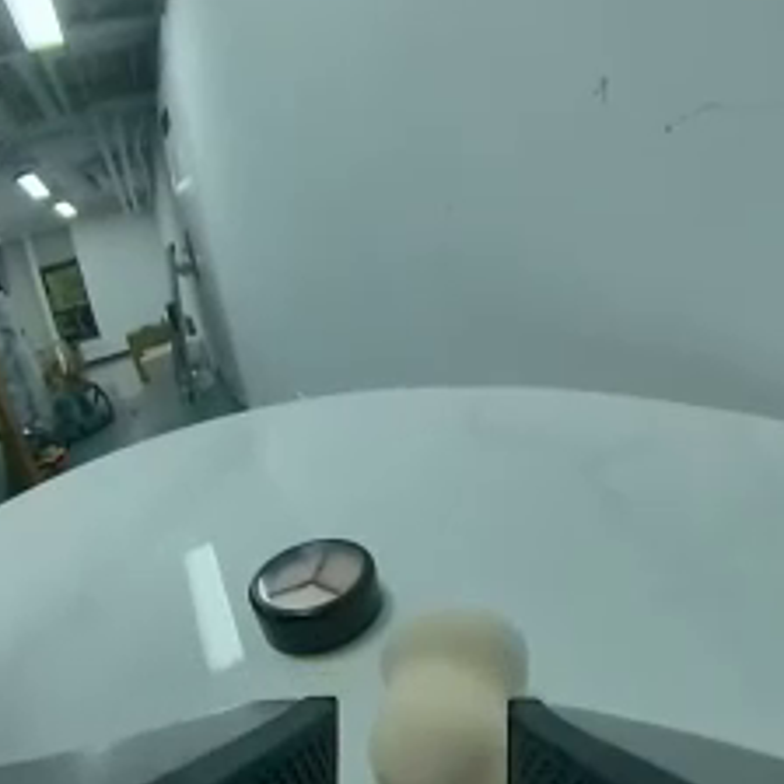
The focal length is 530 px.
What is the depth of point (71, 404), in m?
3.174
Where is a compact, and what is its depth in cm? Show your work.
Position in the image: (313, 589)
Endpoints: (258, 616), (377, 576)
Size in pixels = sqrt((377 - 258)^2 + (616 - 576)^2) = 126 px
Actual size ≈ 4.4 cm
Depth = focal length * actual size / size in pixels = 530 * 4.4 / 126 = 18.5 cm
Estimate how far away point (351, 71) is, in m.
0.658
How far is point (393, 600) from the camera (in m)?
0.202
